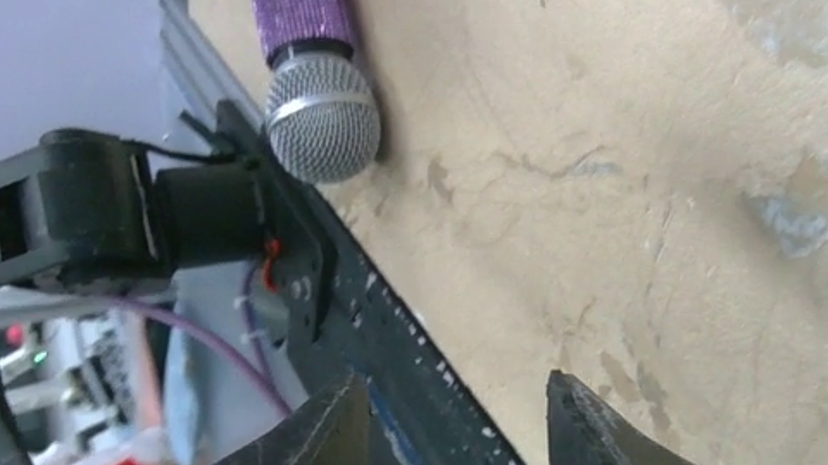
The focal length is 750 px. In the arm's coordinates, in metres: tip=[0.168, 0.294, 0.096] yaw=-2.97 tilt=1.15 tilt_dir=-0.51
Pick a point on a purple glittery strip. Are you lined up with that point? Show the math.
Purple glittery strip: at (301, 9)
Where the gripper would land if lowered straight down: (748, 366)
Error right in the image ≈ -0.213 m
Error up in the image ≈ 0.115 m
Image right, in the arm's axes = (cos(yaw), sin(yaw)) = (cos(-2.97), sin(-2.97)) = (-0.985, -0.171)
Image up, in the arm's axes = (-sin(yaw), cos(yaw)) = (0.171, -0.985)
Move = error right × image right + error up × image up = -0.213 × (-0.985, -0.171) + 0.115 × (0.171, -0.985) = (0.229, -0.077) m
Goal = tip + move = (0.168, 0.294) + (0.229, -0.077) = (0.397, 0.217) m
Length of the move = √(0.229² + (-0.077)²) = 0.242 m
Lined up (within 0.02 m)? 0.242 ≥ 0.02, so no
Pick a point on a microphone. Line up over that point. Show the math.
Microphone: at (319, 126)
Where the gripper would land if lowered straight down: (748, 366)
Error right in the image ≈ -0.187 m
Error up in the image ≈ 0.064 m
Image right, in the arm's axes = (cos(yaw), sin(yaw)) = (cos(-2.97), sin(-2.97)) = (-0.985, -0.171)
Image up, in the arm's axes = (-sin(yaw), cos(yaw)) = (0.171, -0.985)
Move = error right × image right + error up × image up = -0.187 × (-0.985, -0.171) + 0.064 × (0.171, -0.985) = (0.195, -0.031) m
Goal = tip + move = (0.168, 0.294) + (0.195, -0.031) = (0.363, 0.263) m
Length of the move = √(0.195² + (-0.031)²) = 0.197 m
Lined up before moving (within 0.02 m)? 0.197 ≥ 0.02, so no
